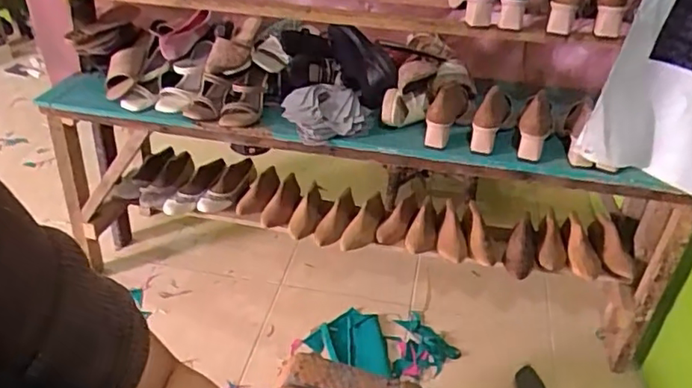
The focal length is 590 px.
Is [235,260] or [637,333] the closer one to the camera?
[637,333]

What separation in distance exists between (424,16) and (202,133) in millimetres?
573

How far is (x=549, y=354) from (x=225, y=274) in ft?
3.111

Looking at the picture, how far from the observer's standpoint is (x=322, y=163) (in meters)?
2.032

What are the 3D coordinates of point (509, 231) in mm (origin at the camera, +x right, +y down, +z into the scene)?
(449, 104, 1631)

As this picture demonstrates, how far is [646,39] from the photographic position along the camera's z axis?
112.4cm

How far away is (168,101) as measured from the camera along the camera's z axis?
1.394m

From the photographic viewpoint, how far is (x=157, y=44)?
144.8 cm

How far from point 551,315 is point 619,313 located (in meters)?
0.221

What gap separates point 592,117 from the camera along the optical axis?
1149 millimetres

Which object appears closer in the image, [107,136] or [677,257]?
[677,257]

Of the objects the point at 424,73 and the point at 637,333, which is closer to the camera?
the point at 424,73

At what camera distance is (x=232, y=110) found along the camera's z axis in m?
1.367

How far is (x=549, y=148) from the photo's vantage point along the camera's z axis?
1.288m

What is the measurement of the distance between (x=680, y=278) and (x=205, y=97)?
1147 mm

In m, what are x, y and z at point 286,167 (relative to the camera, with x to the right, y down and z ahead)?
(-0.207, -0.093, 2.069)

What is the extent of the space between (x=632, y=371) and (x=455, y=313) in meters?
0.474

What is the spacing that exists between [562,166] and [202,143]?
38.87 inches

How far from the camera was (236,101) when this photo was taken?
137.4 centimetres

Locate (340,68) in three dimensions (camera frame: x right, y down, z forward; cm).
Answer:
(-1.4, -30.5, 143.8)

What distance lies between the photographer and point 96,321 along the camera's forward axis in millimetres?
288

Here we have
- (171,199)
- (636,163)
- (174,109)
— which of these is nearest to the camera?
(636,163)

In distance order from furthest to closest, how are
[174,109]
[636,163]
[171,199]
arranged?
1. [171,199]
2. [174,109]
3. [636,163]
